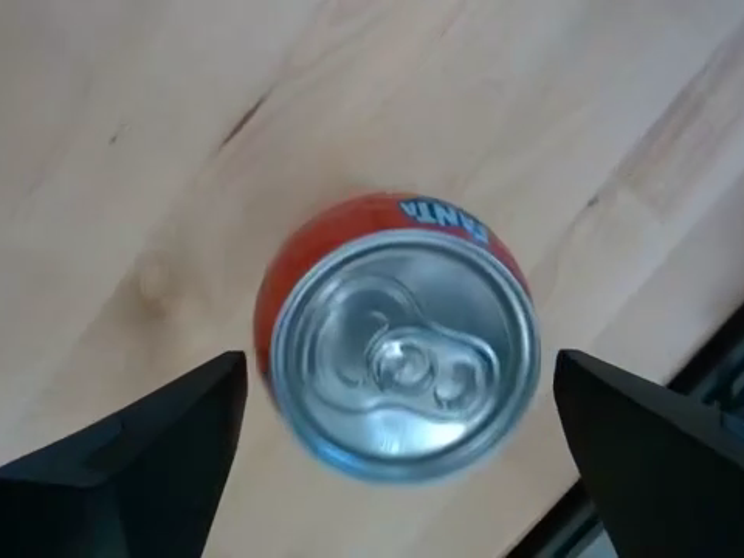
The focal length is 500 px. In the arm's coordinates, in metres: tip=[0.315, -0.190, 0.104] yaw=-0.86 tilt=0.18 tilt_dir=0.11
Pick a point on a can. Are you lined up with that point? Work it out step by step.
Can: at (396, 332)
Spot straight below the gripper: (387, 361)
Error right in the image ≈ 0.001 m
Error up in the image ≈ 0.007 m
Image right, in the arm's axes = (cos(yaw), sin(yaw)) = (cos(-0.86), sin(-0.86)) = (0.652, -0.758)
Image up, in the arm's axes = (-sin(yaw), cos(yaw)) = (0.758, 0.652)
Move = error right × image right + error up × image up = 0.001 × (0.652, -0.758) + 0.007 × (0.758, 0.652) = (0.006, 0.004) m
New position = tip + move = (0.315, -0.190) + (0.006, 0.004) = (0.321, -0.186) m
Distance to move = √(0.006² + 0.004²) = 0.007 m
Lined up (within 0.02 m)? 0.007 < 0.02, so yes
